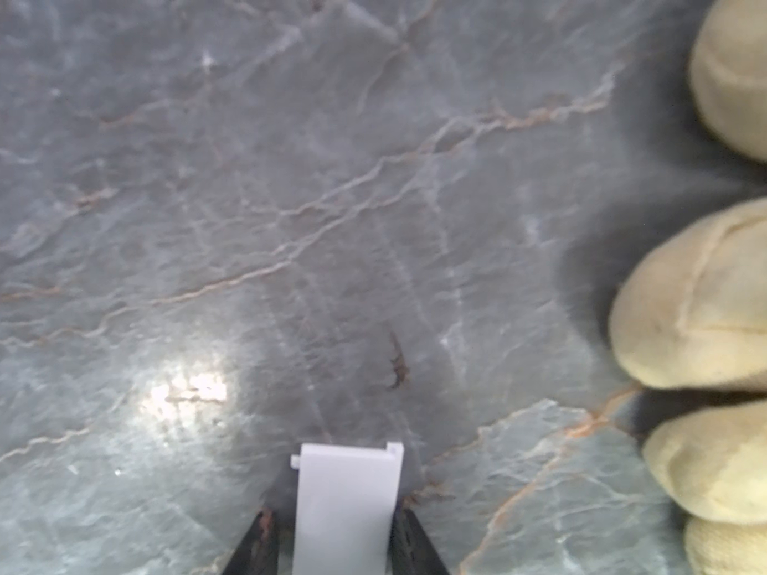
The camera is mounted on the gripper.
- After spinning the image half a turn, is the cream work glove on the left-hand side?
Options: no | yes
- yes
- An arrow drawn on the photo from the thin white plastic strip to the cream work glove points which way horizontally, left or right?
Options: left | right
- right
